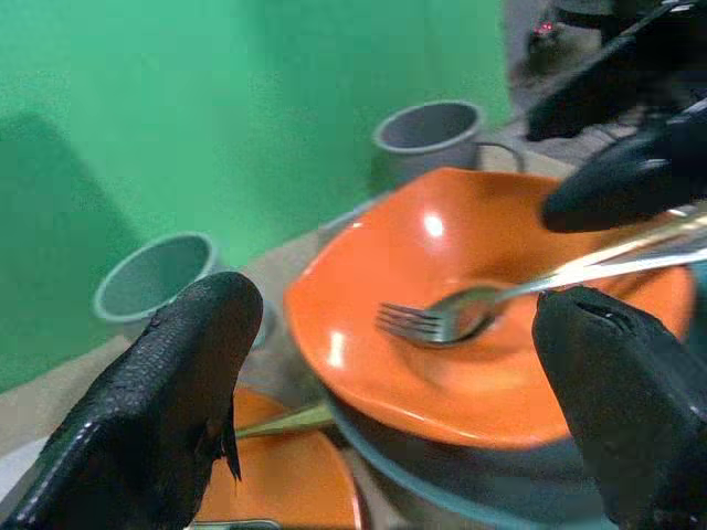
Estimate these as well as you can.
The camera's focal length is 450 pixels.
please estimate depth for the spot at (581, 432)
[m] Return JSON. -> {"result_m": 0.082}
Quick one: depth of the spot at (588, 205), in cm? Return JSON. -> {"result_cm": 16.0}
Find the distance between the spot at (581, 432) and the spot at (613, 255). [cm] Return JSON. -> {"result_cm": 16.2}
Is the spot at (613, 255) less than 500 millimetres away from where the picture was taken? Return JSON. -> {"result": true}
